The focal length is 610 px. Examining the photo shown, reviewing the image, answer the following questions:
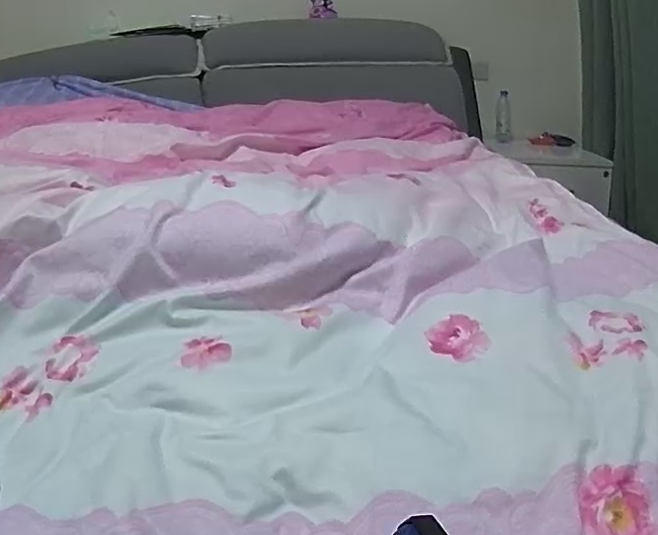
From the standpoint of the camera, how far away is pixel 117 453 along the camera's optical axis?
442 millimetres

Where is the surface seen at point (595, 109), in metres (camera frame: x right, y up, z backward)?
(1.123, 0.657, -2.299)

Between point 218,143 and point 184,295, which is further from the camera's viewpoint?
point 218,143

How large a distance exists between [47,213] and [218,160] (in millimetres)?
569

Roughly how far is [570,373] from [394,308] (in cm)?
21.2

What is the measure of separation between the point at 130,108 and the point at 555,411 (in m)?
1.262

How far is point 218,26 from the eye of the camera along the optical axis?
7.032ft

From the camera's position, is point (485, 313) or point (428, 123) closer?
point (485, 313)

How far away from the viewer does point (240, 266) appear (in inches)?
25.13

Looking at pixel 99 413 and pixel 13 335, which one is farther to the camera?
pixel 13 335

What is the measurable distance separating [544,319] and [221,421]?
357mm

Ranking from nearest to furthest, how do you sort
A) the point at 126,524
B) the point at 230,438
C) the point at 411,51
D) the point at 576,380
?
the point at 126,524
the point at 230,438
the point at 576,380
the point at 411,51

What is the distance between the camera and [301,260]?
0.657m

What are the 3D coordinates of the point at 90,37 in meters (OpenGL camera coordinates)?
(-0.880, 0.937, -2.168)

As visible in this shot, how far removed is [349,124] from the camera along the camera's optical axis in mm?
1602

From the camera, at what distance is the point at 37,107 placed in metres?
1.373

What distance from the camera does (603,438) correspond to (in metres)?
0.468

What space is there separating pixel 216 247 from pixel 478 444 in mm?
335

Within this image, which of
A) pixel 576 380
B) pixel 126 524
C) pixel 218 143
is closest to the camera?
pixel 126 524

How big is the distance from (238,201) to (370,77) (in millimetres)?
1499

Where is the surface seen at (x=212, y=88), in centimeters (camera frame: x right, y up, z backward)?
(-37.1, 61.6, -201.0)

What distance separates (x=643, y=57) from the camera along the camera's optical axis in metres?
1.905

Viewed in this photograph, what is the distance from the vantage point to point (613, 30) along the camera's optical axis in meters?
2.029
